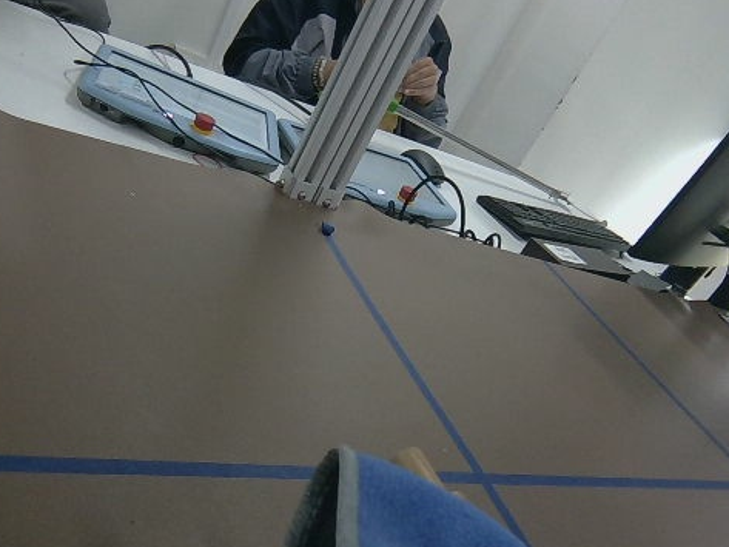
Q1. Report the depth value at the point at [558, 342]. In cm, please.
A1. About 80.5 cm.

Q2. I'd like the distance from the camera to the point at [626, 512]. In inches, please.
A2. About 22.6 in.

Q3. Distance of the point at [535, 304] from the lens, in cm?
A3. About 87.2 cm.

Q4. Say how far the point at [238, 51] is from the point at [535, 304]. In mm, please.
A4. About 1152 mm.

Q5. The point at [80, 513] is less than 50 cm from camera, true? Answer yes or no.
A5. Yes.

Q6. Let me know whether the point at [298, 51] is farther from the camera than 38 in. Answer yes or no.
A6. Yes.

